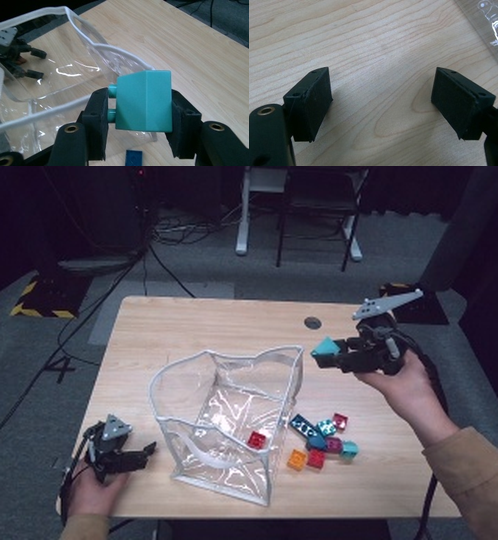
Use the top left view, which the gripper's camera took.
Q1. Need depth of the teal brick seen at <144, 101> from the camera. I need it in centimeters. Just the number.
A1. 8.6

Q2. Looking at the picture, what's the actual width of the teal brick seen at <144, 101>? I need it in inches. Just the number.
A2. 1.3

